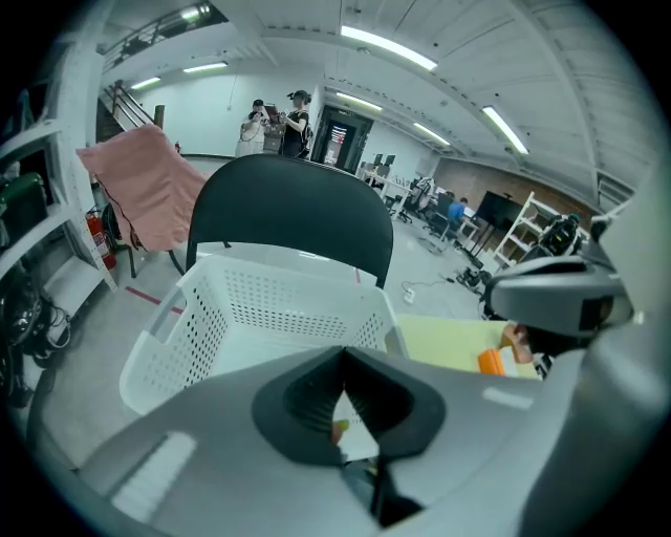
### How much extra distance from the camera does the basket at (x=262, y=314) have compared with the point at (x=235, y=173)?
83 millimeters

### How far back from the lens is the point at (x=253, y=233)?
286 millimeters

### Relative to the point at (x=435, y=362), how far back does the point at (x=473, y=345) sit?
95 millimeters

### which is deeper the point at (x=249, y=249) or the point at (x=436, y=362)
the point at (x=249, y=249)

### Checking: how far is the point at (x=226, y=249) from my camera right now?
1127 millimeters

### Next, the distance between the point at (x=473, y=345) and the basket at (x=262, y=314).
780 millimeters

